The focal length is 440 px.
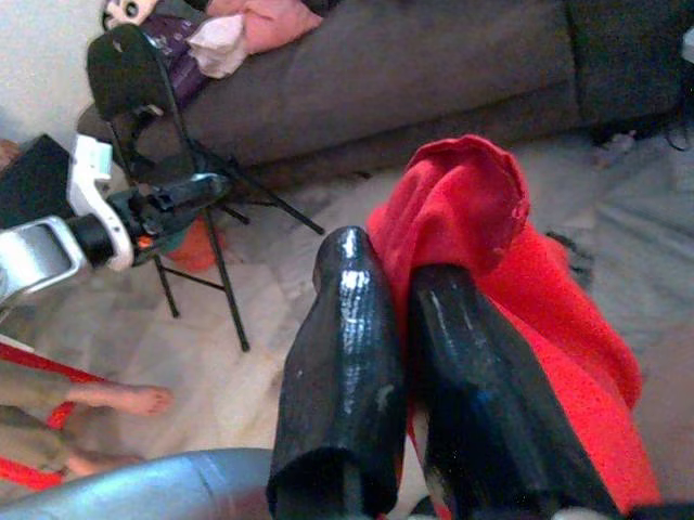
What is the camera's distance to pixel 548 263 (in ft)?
0.323

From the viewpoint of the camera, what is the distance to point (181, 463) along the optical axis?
36.4cm

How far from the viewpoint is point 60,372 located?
119.6 cm

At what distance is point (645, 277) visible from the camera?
2.749ft

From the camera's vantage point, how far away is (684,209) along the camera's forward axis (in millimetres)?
868

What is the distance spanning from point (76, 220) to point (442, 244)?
0.365m

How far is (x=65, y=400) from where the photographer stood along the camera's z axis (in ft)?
3.810

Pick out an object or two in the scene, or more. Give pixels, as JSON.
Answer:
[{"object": "folding chair", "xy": [142, 88]}]

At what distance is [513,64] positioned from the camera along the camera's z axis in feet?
2.877

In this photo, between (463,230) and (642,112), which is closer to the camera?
(463,230)

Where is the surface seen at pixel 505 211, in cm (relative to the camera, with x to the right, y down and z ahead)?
(2.6, -0.7, 7.2)

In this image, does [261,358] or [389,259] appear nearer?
[389,259]

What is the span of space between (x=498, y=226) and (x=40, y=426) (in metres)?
1.404

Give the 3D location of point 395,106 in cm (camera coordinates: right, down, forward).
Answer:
(11.1, -34.3, 101.3)

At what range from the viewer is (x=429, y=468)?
64 millimetres

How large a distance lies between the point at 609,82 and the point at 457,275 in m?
1.010

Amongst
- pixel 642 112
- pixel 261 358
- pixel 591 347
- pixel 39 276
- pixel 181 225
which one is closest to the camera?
pixel 591 347

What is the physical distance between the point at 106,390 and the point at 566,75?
1.389m
